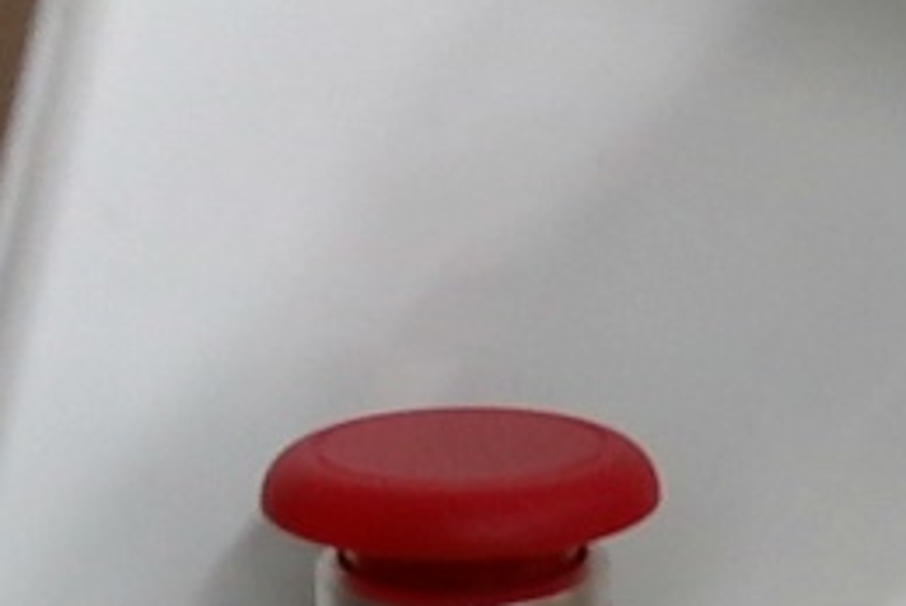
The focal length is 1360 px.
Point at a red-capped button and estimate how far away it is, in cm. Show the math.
Position in the image: (466, 506)
Endpoints: (264, 506), (652, 506)
Size in the image = 652 - 264 = 388 px
Real size ≈ 3.7 cm
Depth = focal length · real size / size in the image = 1360 · 3.7 / 388 = 13.0 cm
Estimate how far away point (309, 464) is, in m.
0.131
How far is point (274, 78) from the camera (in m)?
0.159
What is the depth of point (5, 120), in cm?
28.5
